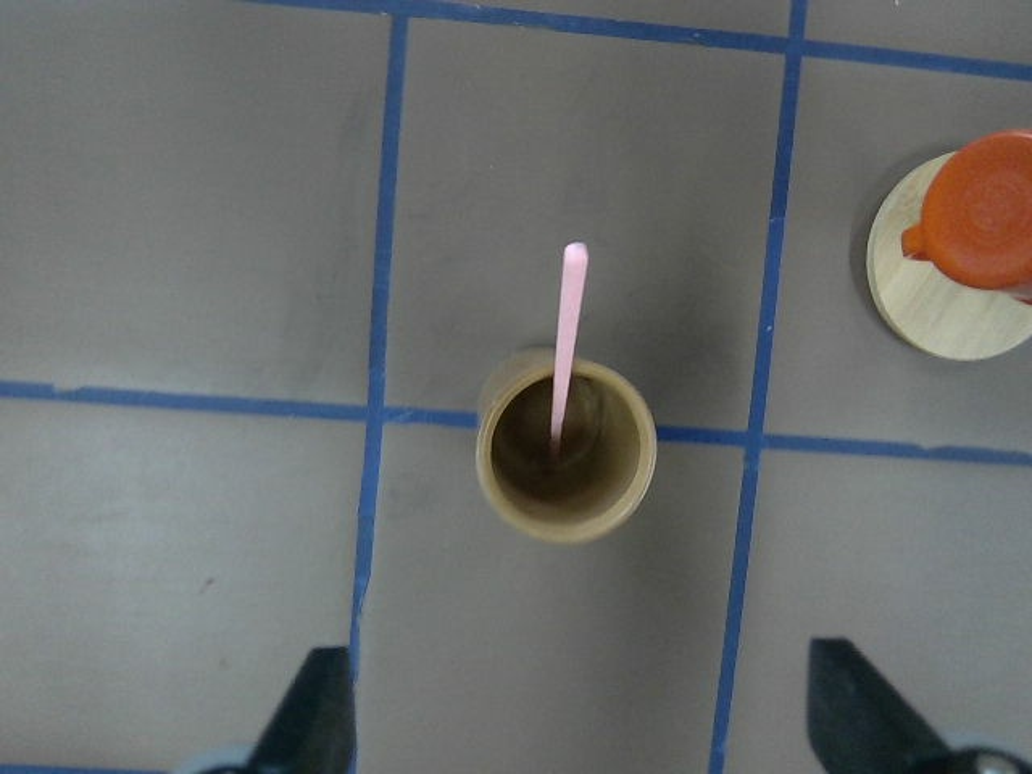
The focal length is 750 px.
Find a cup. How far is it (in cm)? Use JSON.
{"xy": [571, 499], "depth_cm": 38.9}
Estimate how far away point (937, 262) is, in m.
0.328
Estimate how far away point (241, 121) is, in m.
0.437
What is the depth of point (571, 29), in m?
0.442
